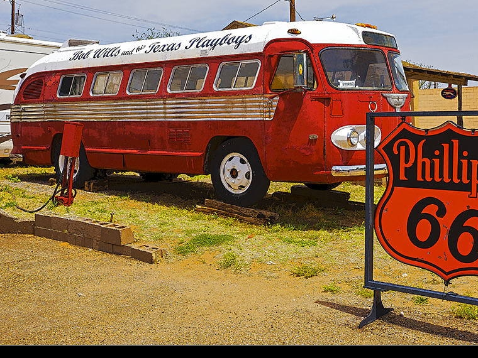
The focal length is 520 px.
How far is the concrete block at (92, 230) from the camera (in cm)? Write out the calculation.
Edges: (84, 230), (101, 230)
Physical size ≈ 22.4 cm
Apparent size = 101 - 84 = 17 px
Distance = focal length · physical size / apparent size = 520 · 22.4 / 17 = 685.2 cm
